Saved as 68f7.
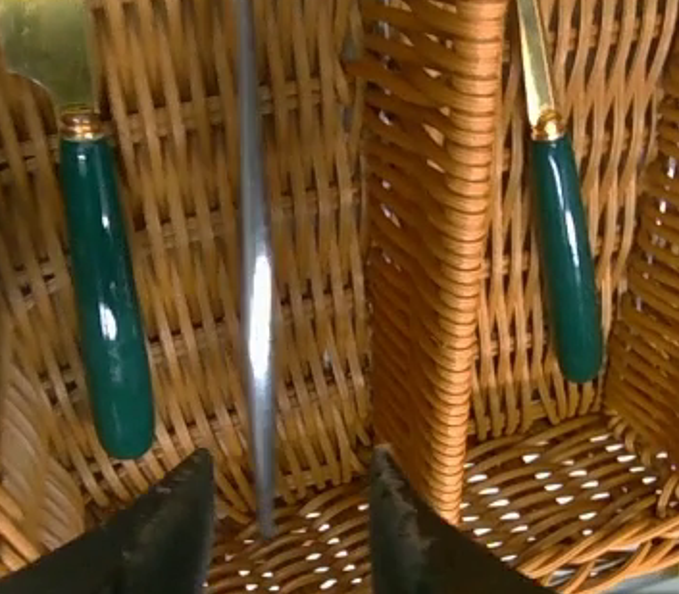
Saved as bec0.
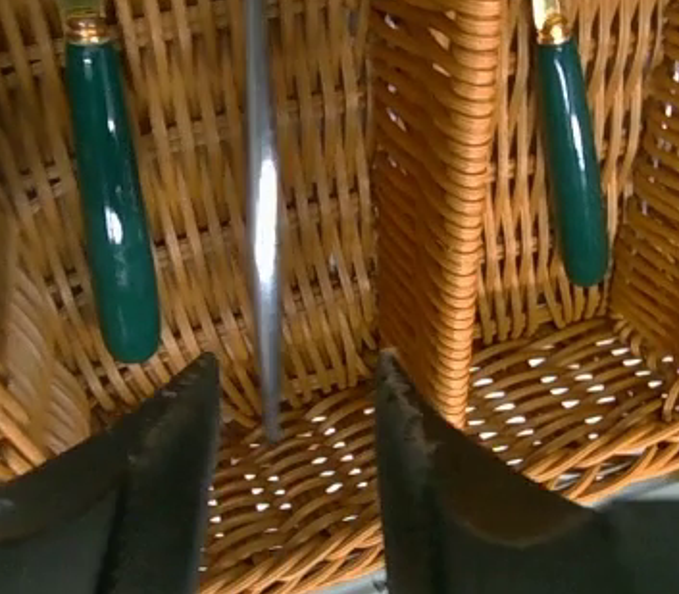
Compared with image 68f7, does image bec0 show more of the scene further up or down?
Down.

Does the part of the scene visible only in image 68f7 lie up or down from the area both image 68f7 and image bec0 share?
Up.

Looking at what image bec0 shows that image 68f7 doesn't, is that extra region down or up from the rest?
Down.

